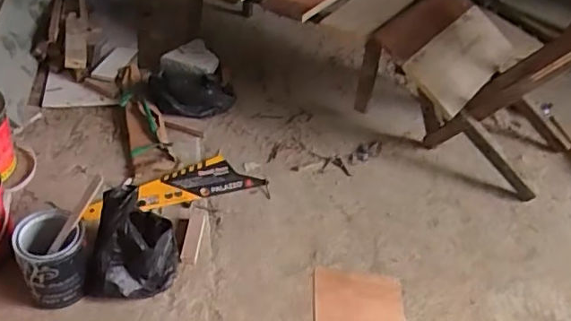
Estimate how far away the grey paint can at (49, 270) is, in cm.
91.9
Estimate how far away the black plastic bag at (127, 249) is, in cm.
94.5
